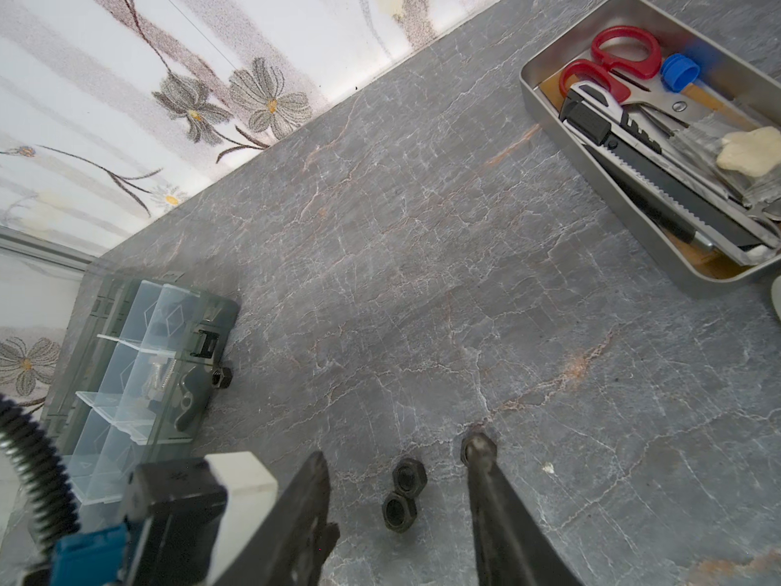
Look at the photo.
Placing a thin print of this photo face down on a lightbox and looking down through the paper, which side would the metal tray at [730, 76] appear on: right or left?
=> left
If the photo were flipped horizontally, which side would the metal tray at [730, 76] be on, left or right?
=> left
